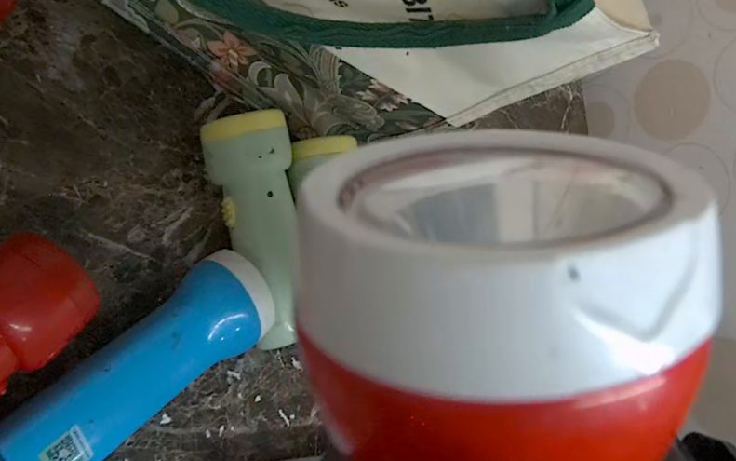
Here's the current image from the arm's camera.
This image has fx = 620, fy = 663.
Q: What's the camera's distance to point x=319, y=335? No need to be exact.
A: 7 cm
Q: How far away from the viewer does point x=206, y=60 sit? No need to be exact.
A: 38 cm
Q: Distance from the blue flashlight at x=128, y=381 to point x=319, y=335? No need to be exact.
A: 25 cm
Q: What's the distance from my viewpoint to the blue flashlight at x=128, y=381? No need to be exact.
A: 31 cm
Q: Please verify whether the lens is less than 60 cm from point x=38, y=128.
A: yes
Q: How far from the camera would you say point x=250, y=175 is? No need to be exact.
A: 36 cm
